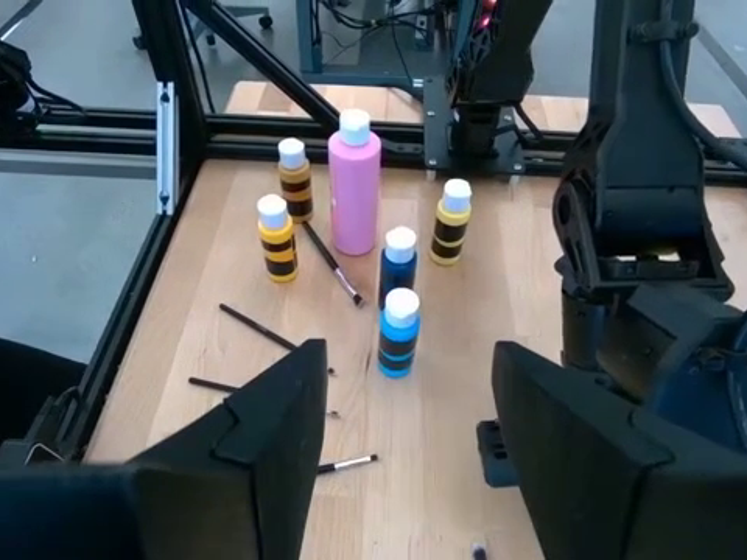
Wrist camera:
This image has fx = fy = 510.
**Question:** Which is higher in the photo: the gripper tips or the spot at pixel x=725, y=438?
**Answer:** the gripper tips

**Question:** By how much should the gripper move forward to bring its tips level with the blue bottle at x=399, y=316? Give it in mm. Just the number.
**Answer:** 271

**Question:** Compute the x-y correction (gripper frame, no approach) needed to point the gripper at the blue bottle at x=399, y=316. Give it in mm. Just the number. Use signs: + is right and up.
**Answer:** [14, -117]

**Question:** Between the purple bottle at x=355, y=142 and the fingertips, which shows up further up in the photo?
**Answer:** the purple bottle at x=355, y=142

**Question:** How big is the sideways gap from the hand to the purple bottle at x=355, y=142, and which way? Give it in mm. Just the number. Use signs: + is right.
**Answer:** -23

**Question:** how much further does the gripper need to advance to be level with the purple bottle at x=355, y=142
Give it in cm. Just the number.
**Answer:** 37.8

